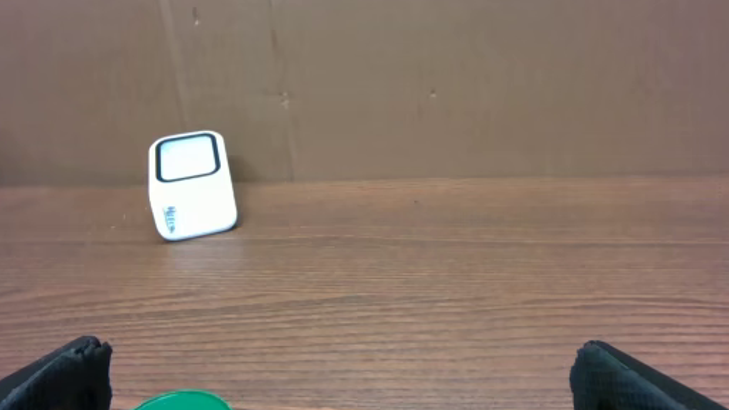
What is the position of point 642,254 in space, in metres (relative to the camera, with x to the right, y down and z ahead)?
(0.264, 0.046, 0.444)

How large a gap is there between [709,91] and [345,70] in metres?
0.434

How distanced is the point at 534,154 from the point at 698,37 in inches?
8.46

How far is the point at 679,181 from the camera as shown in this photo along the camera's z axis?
578mm

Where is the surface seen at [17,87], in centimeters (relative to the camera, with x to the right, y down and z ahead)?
(-50.2, -17.0, 64.6)

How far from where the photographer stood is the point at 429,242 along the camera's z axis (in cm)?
48.8

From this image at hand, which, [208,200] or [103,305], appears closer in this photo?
[103,305]

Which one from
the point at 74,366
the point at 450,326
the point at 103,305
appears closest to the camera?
the point at 74,366

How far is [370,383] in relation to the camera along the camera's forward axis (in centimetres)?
32.6

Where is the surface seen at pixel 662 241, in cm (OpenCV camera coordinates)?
(29.5, 3.6, 46.2)

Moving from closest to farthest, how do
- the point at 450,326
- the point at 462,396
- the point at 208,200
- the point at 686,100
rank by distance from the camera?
1. the point at 462,396
2. the point at 450,326
3. the point at 208,200
4. the point at 686,100

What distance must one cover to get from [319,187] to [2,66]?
0.486 metres

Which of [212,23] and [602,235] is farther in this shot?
[212,23]

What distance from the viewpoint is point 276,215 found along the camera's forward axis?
564 mm

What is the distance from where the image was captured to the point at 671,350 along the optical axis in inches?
13.26

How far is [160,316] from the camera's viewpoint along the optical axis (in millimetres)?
403

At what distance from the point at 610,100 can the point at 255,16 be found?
44.7 cm

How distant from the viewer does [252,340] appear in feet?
1.217

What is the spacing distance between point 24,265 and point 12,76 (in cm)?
32.0

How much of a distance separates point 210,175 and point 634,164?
1.726 feet

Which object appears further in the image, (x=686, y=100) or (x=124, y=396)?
(x=686, y=100)

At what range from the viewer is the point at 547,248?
0.463m

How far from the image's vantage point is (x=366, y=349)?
356mm
